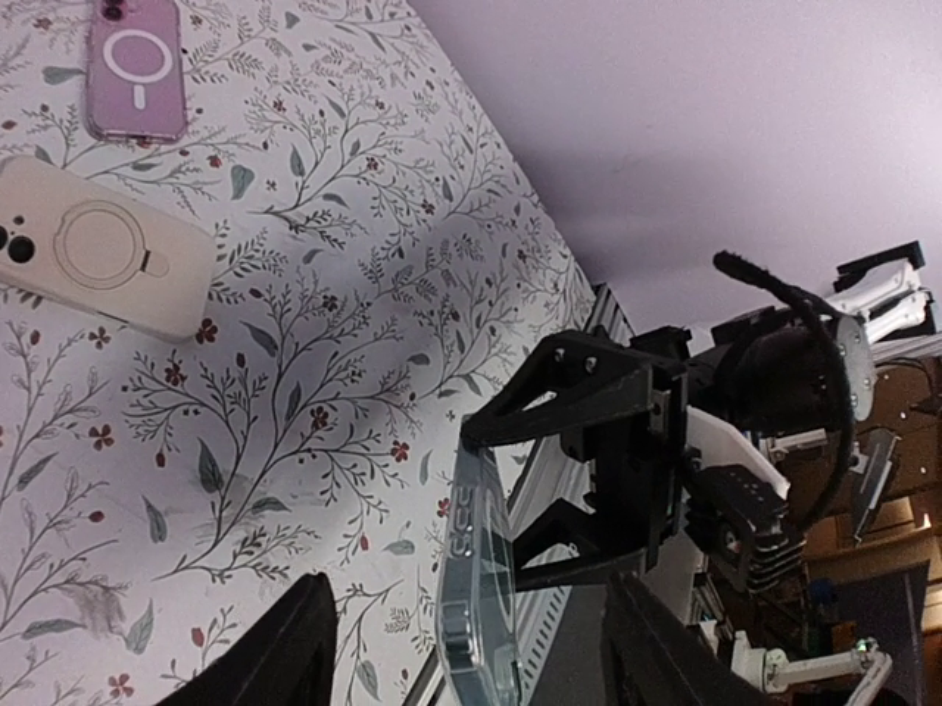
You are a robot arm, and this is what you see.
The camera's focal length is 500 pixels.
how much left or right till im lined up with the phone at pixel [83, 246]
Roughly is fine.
left 21 centimeters
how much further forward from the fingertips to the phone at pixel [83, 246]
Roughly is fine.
about 16 centimeters
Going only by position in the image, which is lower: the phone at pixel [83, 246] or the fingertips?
the fingertips
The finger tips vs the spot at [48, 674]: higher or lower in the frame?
higher
